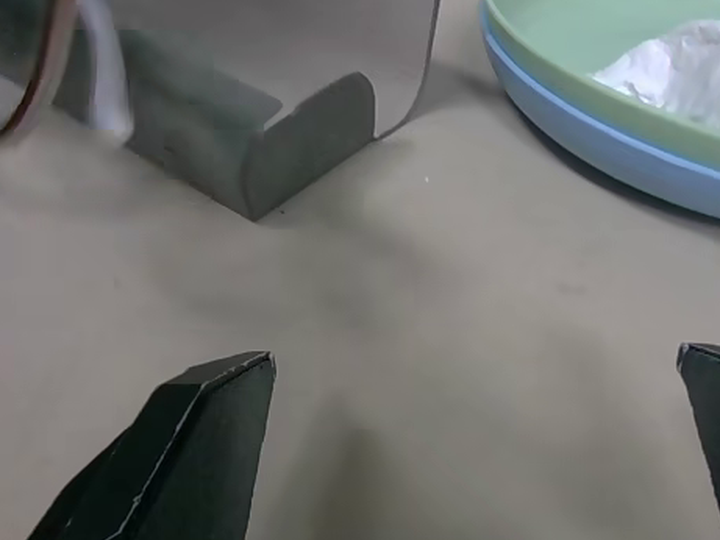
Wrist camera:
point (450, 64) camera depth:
0.238 m
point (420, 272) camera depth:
0.161 m
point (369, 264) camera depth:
0.162 m
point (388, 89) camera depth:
0.213 m
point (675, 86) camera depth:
0.189 m
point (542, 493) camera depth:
0.117 m
